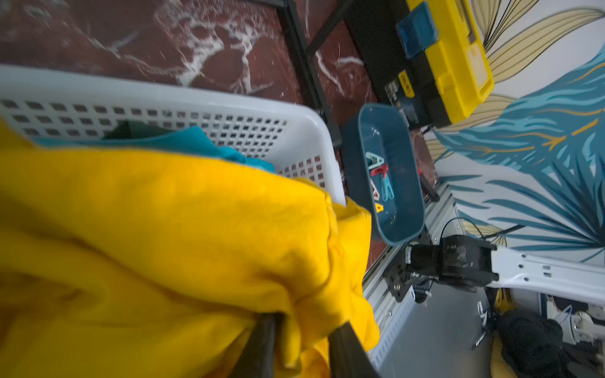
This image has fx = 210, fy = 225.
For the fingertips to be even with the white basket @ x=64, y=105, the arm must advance 3 inches.
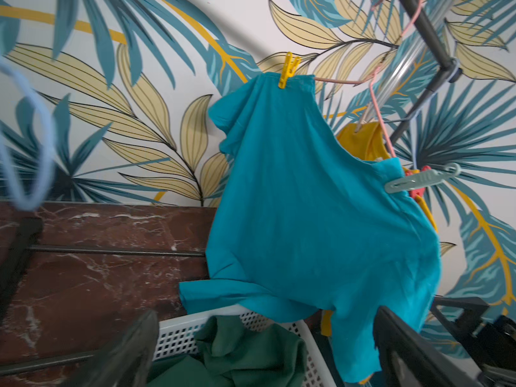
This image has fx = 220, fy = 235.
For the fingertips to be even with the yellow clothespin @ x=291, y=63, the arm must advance 15 inches.
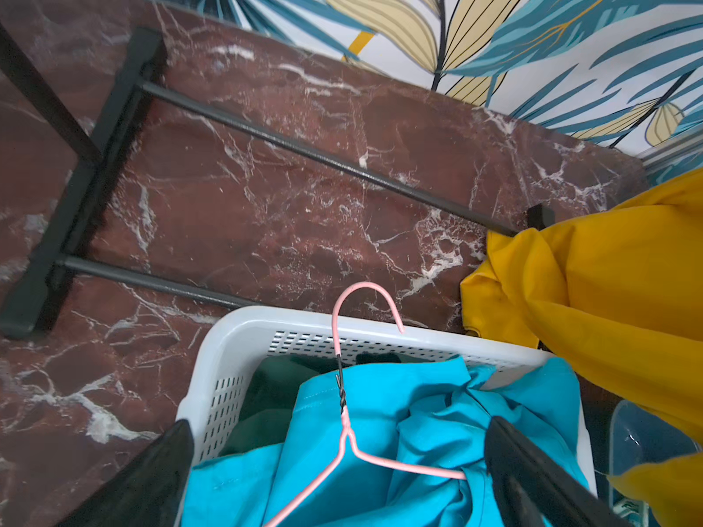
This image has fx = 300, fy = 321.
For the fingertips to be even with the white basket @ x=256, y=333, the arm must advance 5 inches.
